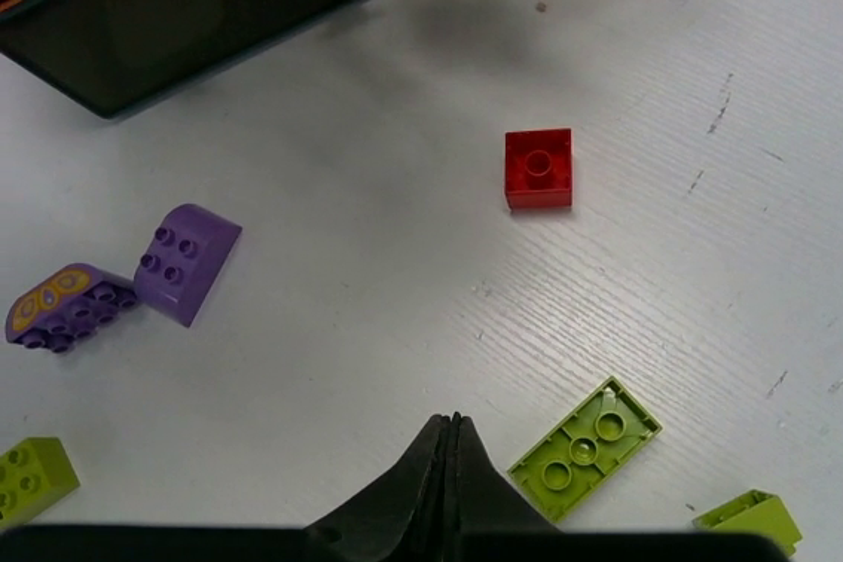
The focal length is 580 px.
need width of the small red lego @ (537, 155)
Report lengths in cm.
3.1 cm
Quick one: depth of the yellow-green lego @ (37, 475) (cm)?
30.3 cm
Looking at this photo, what's the depth of the small red lego @ (537, 155) (cm)?
27.9 cm
How far is it from the yellow-green lego @ (37, 475) over to the small red lego @ (537, 155) (cm)?
30.6 cm
